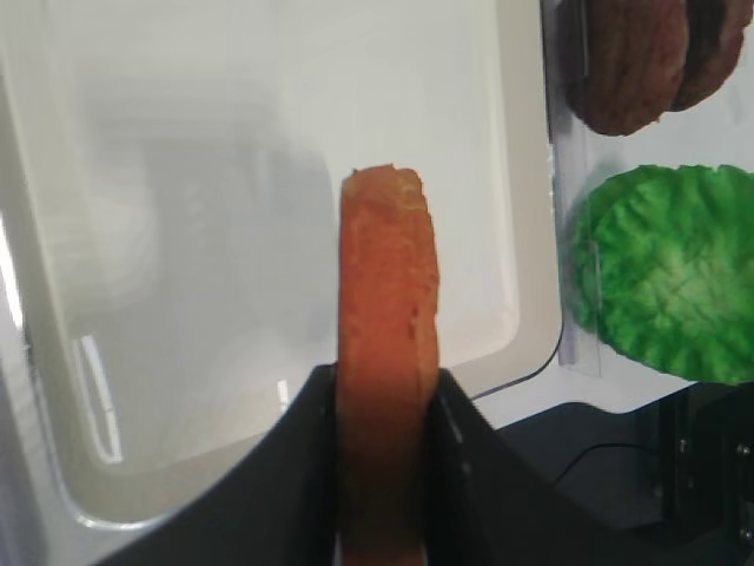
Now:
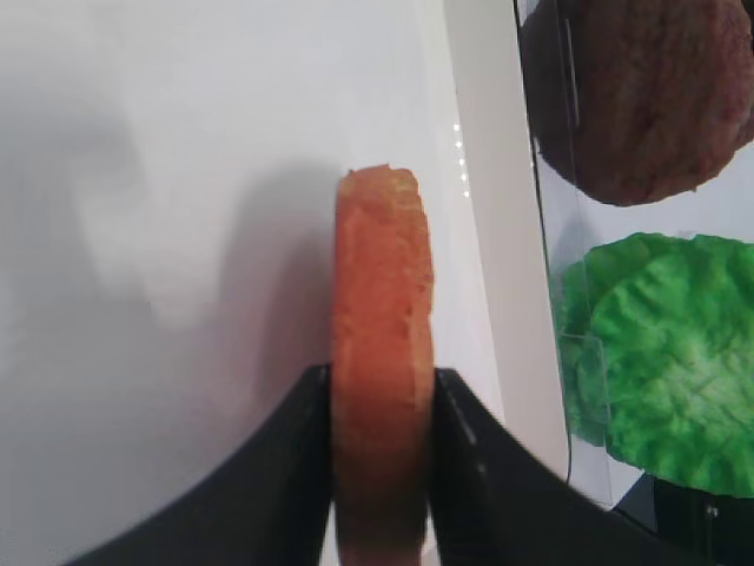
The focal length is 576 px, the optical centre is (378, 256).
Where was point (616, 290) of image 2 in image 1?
[615, 207]
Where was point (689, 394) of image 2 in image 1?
[669, 294]
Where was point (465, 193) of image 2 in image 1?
[500, 121]
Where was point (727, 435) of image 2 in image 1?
[699, 329]
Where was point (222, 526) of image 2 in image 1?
on the gripper
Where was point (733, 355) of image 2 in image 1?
[702, 261]
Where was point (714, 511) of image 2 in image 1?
[742, 451]
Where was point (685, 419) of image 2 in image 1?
[666, 315]
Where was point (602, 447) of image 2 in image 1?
[596, 329]
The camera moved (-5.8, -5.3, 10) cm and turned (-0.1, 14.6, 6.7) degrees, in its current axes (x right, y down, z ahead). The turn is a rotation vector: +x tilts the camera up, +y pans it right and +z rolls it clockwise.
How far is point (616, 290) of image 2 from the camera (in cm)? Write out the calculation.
In image 1: (615, 207)
Lens distortion: small
Without the rotation = (615, 207) rotated by (0.1, -14.6, -6.7) degrees = (450, 192)
Disparity in x = 450 − 616 = -166 px
Pixels from centre = 450 − 378 = 72 px
Depth = (focal length × move right − pixels from centre × move ahead) / disparity = (576 × (-5.8) − 72 × 10) / (-166) = (-3340.8 − 720) / (-166) = -4060.8 / (-166) = 24.5 cm
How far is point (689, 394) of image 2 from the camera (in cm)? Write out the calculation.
In image 1: (669, 294)
Lens distortion: small
Without the rotation = (669, 294) rotated by (0.1, -14.6, -6.7) degrees = (505, 267)
Disparity in x = 505 − 689 = -184 px
Pixels from centre = 505 − 378 = 127 px
Depth = (focal length × move right − pixels from centre × move ahead) / disparity = (576 × (-5.8) − 127 × 10) / (-184) = (-3340.8 − 1270) / (-184) = -4610.8 / (-184) = 25.1 cm
